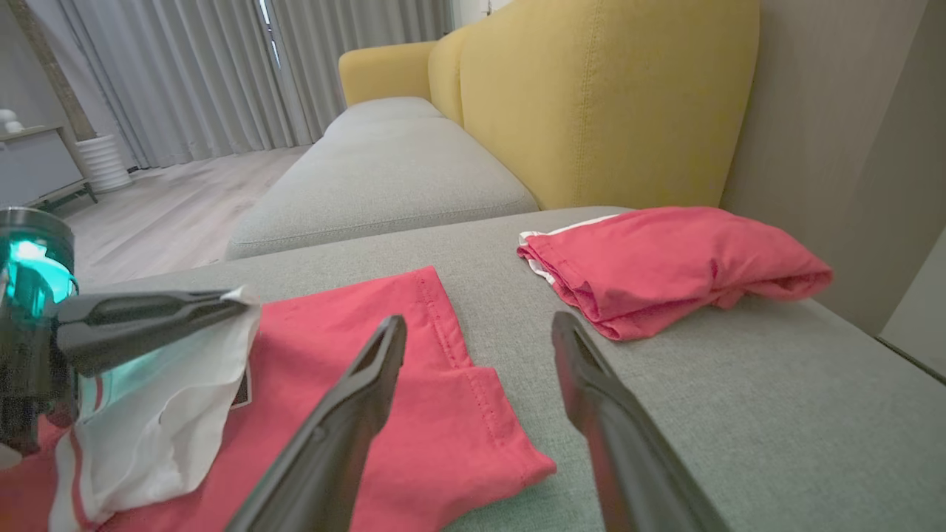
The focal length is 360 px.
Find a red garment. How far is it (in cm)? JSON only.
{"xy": [645, 264], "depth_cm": 26.8}
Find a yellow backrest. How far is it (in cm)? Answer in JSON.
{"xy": [606, 82], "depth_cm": 50.5}
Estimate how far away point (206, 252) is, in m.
1.41
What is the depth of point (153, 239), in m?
1.59
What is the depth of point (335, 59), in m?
2.97
